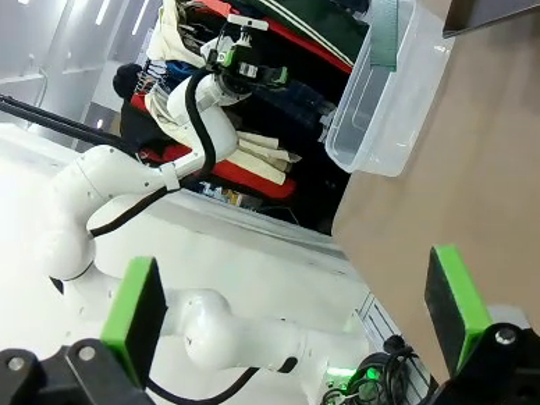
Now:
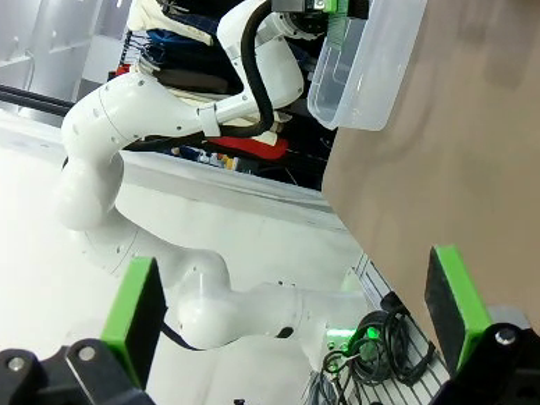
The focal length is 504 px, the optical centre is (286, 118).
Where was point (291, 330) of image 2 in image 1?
[295, 361]
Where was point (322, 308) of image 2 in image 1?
[323, 347]
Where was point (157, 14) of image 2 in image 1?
[178, 46]
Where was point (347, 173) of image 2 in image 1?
[358, 216]
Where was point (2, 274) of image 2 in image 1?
[0, 287]
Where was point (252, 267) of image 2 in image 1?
[250, 303]
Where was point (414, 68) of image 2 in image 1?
[432, 119]
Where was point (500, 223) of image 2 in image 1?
[511, 270]
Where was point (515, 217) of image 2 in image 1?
[526, 265]
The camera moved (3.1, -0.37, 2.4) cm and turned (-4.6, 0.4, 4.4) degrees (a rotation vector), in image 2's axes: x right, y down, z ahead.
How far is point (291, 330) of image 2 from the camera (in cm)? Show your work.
Same point in image 1: (295, 361)
Lens distortion: too large to triangulate
Estimated depth ≈ 95.9 cm
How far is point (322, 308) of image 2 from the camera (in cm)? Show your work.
Same point in image 1: (323, 347)
Lens distortion: too large to triangulate
Estimated depth ≈ 97.1 cm
